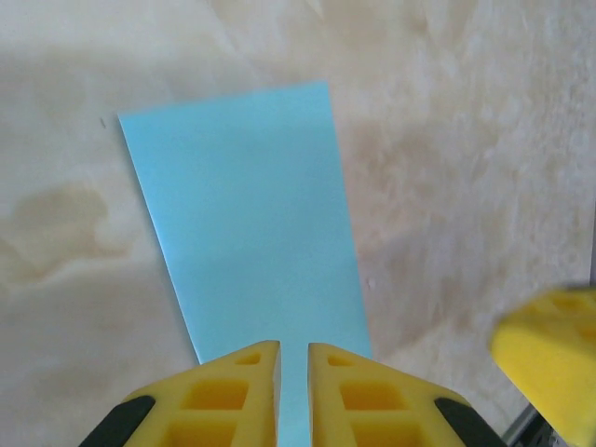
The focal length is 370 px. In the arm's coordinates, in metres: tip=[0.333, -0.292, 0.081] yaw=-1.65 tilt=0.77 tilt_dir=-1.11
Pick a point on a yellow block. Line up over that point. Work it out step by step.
Yellow block: at (543, 345)
Where the gripper would land: (189, 301)
Gap right in the image ≈ 0.077 m
Gap up in the image ≈ -0.005 m
Image right, in the arm's axes = (cos(yaw), sin(yaw)) = (cos(-1.65), sin(-1.65)) = (-0.079, -0.997)
Image up, in the arm's axes = (-sin(yaw), cos(yaw)) = (0.997, -0.079)
Move = gap right · image right + gap up · image up = 0.077 · (-0.079, -0.997) + (-0.005) · (0.997, -0.079) = (-0.011, -0.076) m
New position = tip + move = (0.333, -0.292) + (-0.011, -0.076) = (0.322, -0.368) m
Length of the move = √((-0.011)² + (-0.076)²) = 0.077 m
Lined up before moving (within 0.02 m)? 0.077 ≥ 0.02, so no
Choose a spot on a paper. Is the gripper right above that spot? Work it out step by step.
Paper: at (240, 179)
Where the gripper would land: (189, 301)
Gap right in the image ≈ 0.022 m
Gap up in the image ≈ 0.049 m
Image right, in the arm's axes = (cos(yaw), sin(yaw)) = (cos(-1.65), sin(-1.65)) = (-0.079, -0.997)
Image up, in the arm's axes = (-sin(yaw), cos(yaw)) = (0.997, -0.079)
Move = gap right · image right + gap up · image up = 0.022 · (-0.079, -0.997) + 0.049 · (0.997, -0.079) = (0.047, -0.026) m
New position = tip + move = (0.333, -0.292) + (0.047, -0.026) = (0.380, -0.318) m
Length of the move = √(0.047² + (-0.026)²) = 0.054 m
Lined up (within 0.02 m)? 0.054 ≥ 0.02, so no
